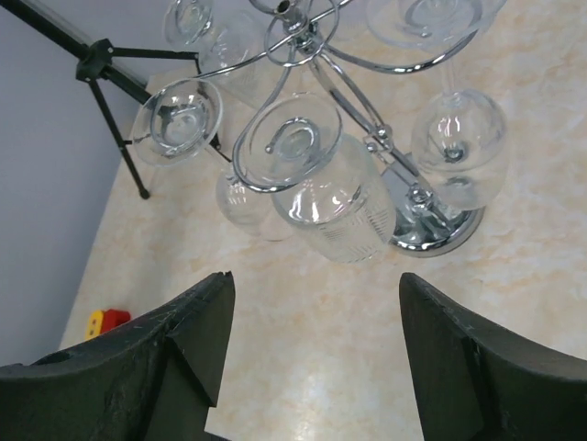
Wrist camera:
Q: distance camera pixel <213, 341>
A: About 12.1 cm.
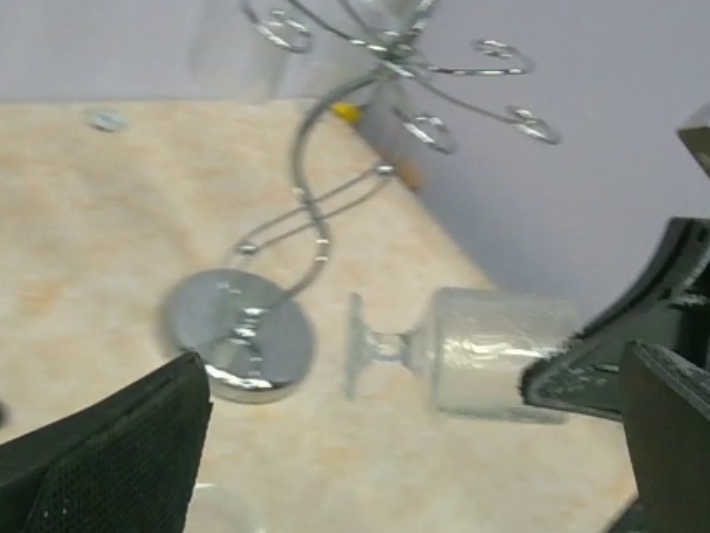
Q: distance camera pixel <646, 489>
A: About 12.7 cm.
